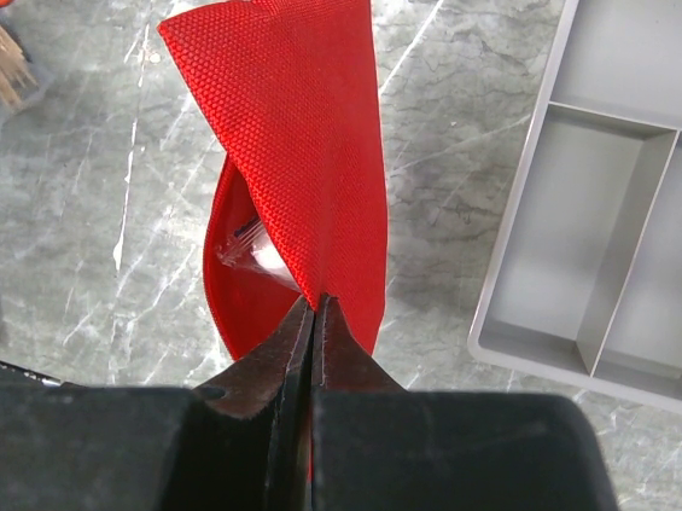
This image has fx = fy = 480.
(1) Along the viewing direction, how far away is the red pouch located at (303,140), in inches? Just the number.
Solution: 4.9
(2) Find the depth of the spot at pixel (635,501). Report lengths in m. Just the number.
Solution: 0.316
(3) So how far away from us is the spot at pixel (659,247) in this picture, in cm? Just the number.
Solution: 28.3
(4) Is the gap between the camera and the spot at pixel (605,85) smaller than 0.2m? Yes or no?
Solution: no
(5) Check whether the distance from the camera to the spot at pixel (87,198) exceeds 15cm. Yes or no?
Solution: yes
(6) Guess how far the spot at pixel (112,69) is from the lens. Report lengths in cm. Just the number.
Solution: 31.9
